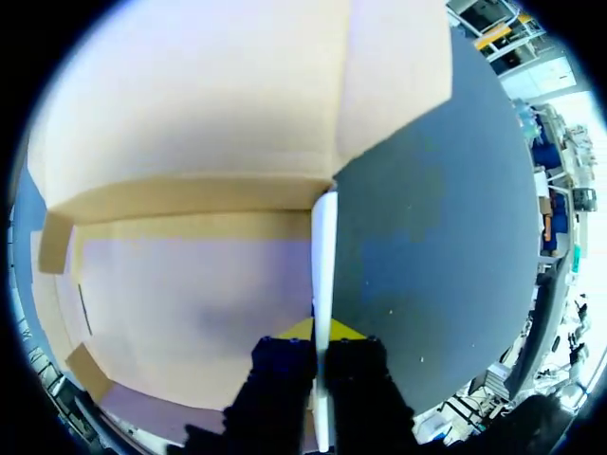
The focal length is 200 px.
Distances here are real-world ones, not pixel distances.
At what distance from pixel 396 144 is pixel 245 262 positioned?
117 mm

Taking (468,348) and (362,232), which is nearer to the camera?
(362,232)

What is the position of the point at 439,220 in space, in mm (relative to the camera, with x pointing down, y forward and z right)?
(-16, 118, 84)

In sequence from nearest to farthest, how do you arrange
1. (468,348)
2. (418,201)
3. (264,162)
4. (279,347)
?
(279,347)
(264,162)
(418,201)
(468,348)

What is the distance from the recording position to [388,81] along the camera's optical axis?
0.350 ft

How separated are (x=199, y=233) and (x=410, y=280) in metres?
0.13

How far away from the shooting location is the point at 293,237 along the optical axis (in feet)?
0.34

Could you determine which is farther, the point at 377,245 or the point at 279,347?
the point at 377,245

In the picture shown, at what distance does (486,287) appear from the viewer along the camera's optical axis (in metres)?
0.14

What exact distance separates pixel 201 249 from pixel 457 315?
0.20m

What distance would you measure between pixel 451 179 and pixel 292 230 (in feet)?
0.41

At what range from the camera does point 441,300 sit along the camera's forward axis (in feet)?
0.40

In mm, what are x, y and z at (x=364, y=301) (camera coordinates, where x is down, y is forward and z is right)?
(34, 108, 27)

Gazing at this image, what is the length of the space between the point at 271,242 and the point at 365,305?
0.210 feet

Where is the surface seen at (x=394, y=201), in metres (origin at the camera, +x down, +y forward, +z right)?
(-0.025, 0.110, 0.045)

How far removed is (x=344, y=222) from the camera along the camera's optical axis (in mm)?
104

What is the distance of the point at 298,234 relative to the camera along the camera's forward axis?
10.5cm

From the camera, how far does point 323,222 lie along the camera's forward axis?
2.66 inches

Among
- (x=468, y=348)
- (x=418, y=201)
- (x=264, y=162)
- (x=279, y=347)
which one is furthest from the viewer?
(x=468, y=348)

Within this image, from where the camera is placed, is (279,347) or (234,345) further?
(234,345)

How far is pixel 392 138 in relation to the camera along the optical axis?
0.356 feet

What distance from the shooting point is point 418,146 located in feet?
0.37

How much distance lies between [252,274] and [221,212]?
39 millimetres
